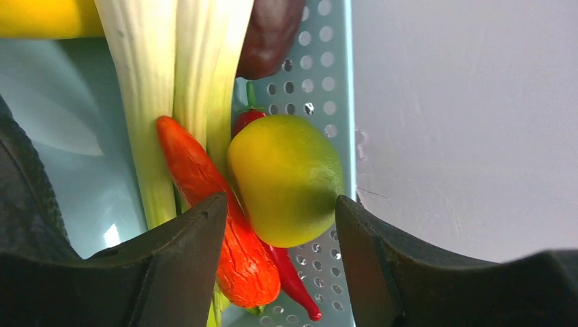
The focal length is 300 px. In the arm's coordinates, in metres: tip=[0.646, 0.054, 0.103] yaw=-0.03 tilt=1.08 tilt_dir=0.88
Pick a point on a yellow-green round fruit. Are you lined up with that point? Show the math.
Yellow-green round fruit: at (285, 170)
Where the gripper would land if lowered vertically: (279, 201)
Gap right in the picture ≈ 0.000 m
Gap up in the picture ≈ 0.016 m
Picture right, in the arm's axes = (cos(yaw), sin(yaw)) = (cos(-0.03), sin(-0.03)) = (1.000, -0.030)
Picture up, in the arm's axes = (-sin(yaw), cos(yaw)) = (0.030, 1.000)
Move = gap right × picture right + gap up × picture up = 0.000 × (1.000, -0.030) + 0.016 × (0.030, 1.000) = (0.000, 0.016) m
Goal = tip + move = (0.646, 0.054) + (0.000, 0.016) = (0.646, 0.070) m
Length of the move = √(0.000² + 0.016²) = 0.016 m
Lined up (within 0.02 m)? 0.016 < 0.02, so yes
